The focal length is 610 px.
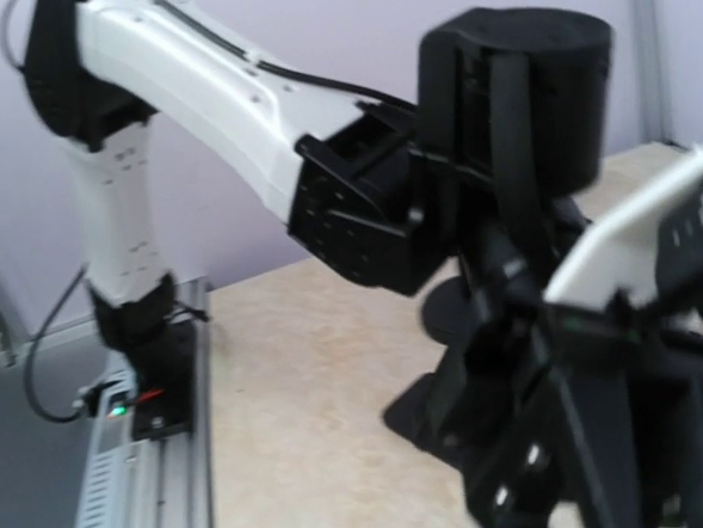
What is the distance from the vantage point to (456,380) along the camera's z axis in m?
0.17

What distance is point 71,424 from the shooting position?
25.02 inches

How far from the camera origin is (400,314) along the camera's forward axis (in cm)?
66.1

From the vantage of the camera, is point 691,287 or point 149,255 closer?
point 691,287

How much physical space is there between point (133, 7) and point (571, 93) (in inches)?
9.63

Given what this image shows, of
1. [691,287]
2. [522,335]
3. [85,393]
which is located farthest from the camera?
[85,393]

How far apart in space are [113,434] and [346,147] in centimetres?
46.6

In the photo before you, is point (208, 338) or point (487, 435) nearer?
point (487, 435)

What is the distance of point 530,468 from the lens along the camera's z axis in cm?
15.6

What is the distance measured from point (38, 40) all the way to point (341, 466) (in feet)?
1.28

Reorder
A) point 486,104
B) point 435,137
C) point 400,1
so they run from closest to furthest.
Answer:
1. point 486,104
2. point 435,137
3. point 400,1

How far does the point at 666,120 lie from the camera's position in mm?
882

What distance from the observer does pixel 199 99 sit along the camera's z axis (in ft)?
0.99

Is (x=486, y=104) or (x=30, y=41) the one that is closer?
(x=486, y=104)

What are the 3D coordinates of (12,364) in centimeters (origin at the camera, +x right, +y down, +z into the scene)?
(-47.6, 14.2, 78.3)

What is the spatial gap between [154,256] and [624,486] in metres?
0.48

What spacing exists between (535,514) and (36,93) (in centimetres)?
38.5

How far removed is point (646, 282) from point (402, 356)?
44.5 cm

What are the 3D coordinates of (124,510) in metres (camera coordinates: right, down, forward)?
(-0.204, 0.222, 0.506)

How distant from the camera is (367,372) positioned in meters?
0.59

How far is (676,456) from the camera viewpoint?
155mm

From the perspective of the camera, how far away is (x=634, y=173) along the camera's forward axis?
798 mm

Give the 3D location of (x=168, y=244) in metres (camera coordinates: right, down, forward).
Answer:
(-0.256, -0.028, 0.835)
